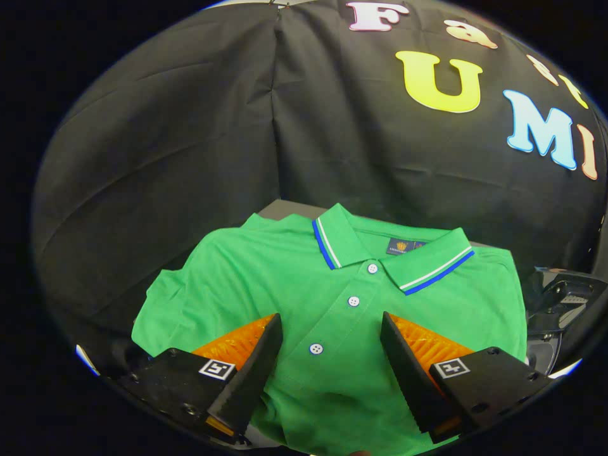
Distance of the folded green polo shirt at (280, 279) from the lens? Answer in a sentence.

The folded green polo shirt at (280, 279) sits 19.0 centimeters from the camera.

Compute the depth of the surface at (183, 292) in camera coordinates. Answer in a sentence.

Looking through the camera, the surface at (183, 292) is about 18.0 centimeters away.

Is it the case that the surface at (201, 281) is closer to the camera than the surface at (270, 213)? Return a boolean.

True

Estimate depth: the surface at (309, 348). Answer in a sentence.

Looking through the camera, the surface at (309, 348) is about 12.6 centimeters away.

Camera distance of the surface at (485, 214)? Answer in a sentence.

Relative to the camera, the surface at (485, 214) sits at a depth of 56.4 centimeters.

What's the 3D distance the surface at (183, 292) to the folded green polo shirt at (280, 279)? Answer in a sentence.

Between the surface at (183, 292) and the folded green polo shirt at (280, 279), the distance is 10.6 centimeters.

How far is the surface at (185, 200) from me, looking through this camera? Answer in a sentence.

The surface at (185, 200) has a depth from the camera of 59.7 centimeters.

